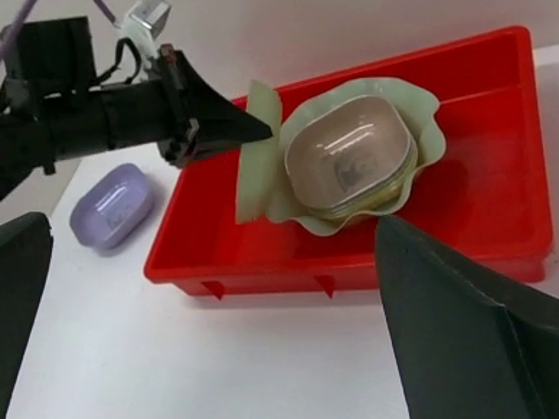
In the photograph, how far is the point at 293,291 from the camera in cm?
64.4

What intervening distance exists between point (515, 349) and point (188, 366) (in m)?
0.613

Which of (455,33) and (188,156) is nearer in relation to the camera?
(188,156)

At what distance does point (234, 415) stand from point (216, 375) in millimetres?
53

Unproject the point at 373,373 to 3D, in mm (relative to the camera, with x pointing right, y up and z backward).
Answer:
(87, -152, -551)

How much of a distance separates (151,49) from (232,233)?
31.3 cm

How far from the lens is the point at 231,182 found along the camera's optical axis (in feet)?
2.651

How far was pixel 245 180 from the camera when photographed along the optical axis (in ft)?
1.949

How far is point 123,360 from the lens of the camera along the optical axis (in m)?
0.708

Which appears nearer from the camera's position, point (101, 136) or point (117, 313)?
point (101, 136)

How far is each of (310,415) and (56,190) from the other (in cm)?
68.0

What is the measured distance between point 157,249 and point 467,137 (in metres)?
0.385

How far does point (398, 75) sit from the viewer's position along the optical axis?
0.694 meters

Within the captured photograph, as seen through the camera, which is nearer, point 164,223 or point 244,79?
point 164,223

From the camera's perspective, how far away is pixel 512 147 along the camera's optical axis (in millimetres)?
623

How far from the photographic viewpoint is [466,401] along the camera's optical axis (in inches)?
3.86

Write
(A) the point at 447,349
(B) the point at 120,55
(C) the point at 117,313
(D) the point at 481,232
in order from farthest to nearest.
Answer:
(C) the point at 117,313
(D) the point at 481,232
(B) the point at 120,55
(A) the point at 447,349

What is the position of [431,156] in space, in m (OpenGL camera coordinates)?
(0.156, 0.056, -0.594)

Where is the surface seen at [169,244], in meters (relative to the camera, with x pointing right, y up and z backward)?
(-0.136, -0.042, -0.696)

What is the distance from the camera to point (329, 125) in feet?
2.305

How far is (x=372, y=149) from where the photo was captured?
669mm

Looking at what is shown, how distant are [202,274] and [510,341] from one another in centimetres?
55.5

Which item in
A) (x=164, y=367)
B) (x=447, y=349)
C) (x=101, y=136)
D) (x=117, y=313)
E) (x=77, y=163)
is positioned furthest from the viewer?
(x=77, y=163)
